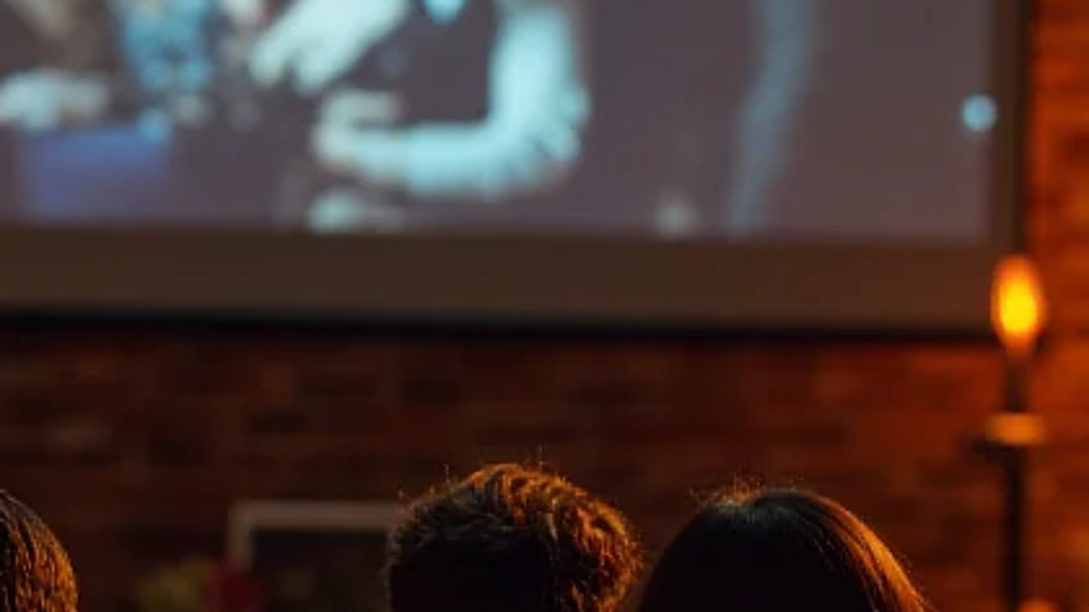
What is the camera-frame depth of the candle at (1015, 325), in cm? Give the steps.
Opposite edges: (1018, 253), (1018, 414)
True size across the line of sight ≈ 26.5 cm
Size in pixels = 414 - 253 = 161 px
Focal length ≈ 2750 px
Depth = focal length × true size / size in pixels = 2750 × 26.5 / 161 = 452.6 cm
